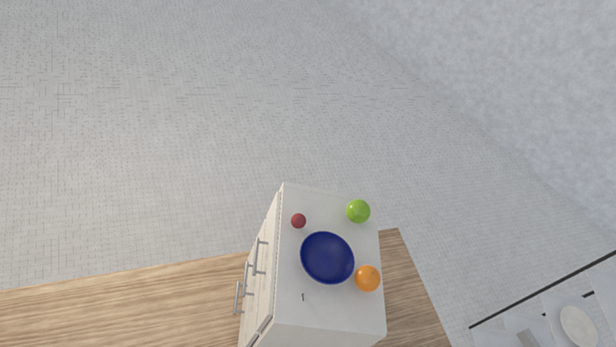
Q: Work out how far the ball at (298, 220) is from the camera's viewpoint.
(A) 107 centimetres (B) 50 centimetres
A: A
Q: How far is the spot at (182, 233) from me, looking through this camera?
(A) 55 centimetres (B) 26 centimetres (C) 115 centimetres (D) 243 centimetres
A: D
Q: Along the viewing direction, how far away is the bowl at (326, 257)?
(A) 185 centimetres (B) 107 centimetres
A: B
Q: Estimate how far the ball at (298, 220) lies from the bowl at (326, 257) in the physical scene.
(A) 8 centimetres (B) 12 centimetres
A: B
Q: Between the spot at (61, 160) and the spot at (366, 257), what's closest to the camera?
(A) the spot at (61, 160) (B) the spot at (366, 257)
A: B
